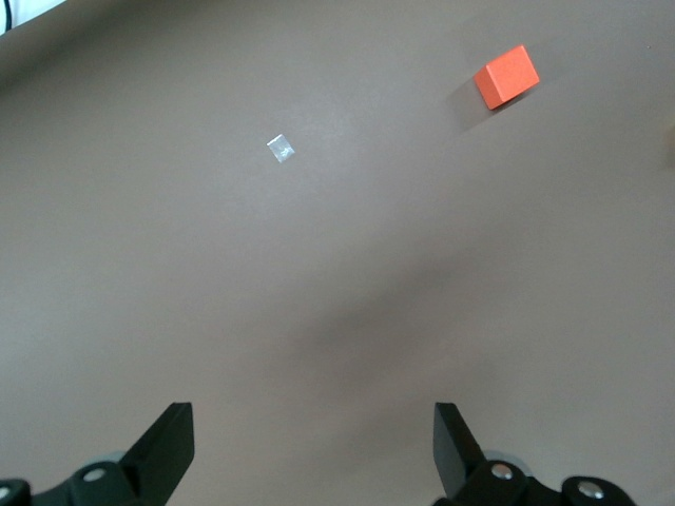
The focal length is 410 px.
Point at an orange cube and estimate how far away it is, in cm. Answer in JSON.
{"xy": [509, 74], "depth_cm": 47.7}
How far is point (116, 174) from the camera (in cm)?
53.6
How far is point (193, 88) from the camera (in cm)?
51.9
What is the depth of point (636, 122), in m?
0.530
